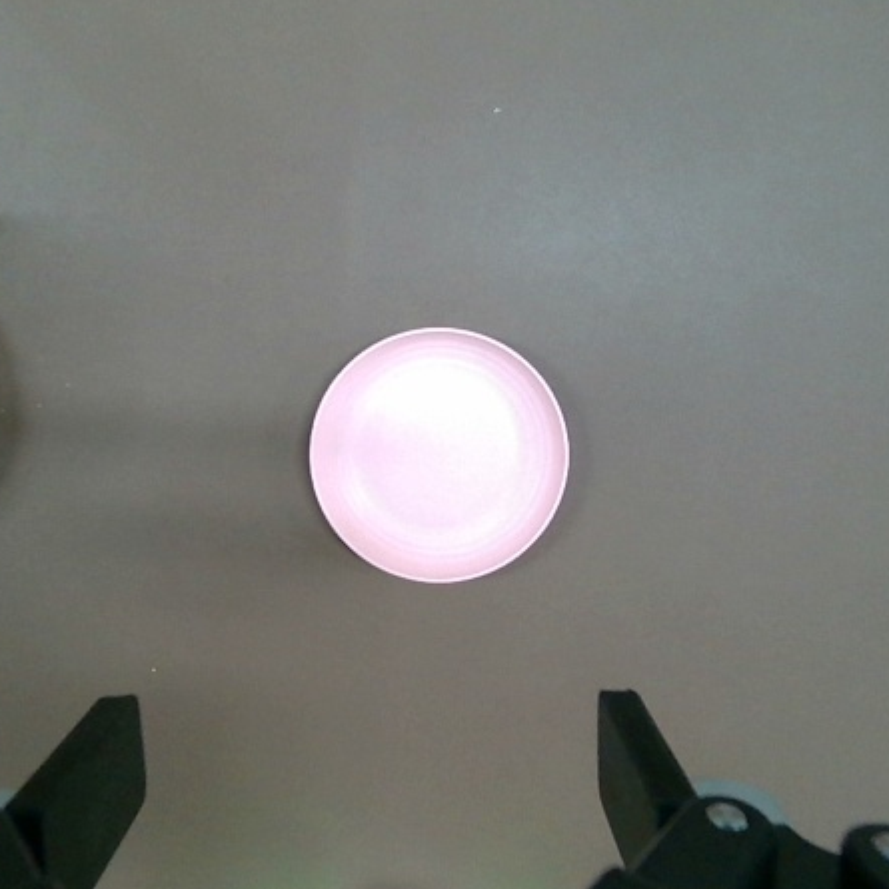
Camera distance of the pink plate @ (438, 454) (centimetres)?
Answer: 60.4 cm.
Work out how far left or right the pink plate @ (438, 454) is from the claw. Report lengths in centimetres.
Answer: 2.8 cm to the right.
